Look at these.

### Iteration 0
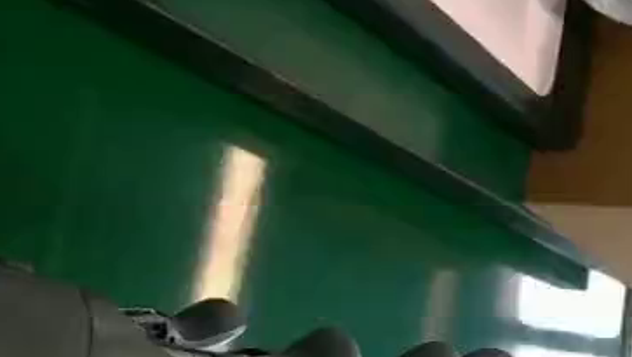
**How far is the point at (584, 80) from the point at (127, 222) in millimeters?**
288


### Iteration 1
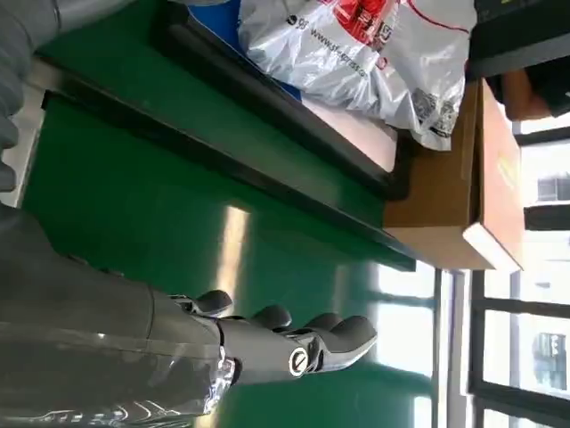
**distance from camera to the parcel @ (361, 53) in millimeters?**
306

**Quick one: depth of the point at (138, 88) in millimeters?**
245

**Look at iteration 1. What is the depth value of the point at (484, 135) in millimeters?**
437

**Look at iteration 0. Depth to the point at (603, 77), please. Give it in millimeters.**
454

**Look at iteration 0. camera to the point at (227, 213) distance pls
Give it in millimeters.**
361

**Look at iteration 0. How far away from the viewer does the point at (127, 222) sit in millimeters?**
322

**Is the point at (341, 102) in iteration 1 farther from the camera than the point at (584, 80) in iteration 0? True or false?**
false

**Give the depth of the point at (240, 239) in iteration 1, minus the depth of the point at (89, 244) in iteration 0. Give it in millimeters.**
59

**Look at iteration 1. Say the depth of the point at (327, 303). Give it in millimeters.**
472

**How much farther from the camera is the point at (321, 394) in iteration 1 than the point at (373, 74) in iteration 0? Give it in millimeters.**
101

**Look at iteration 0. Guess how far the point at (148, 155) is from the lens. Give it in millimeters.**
328

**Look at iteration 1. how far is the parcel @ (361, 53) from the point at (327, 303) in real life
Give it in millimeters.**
289

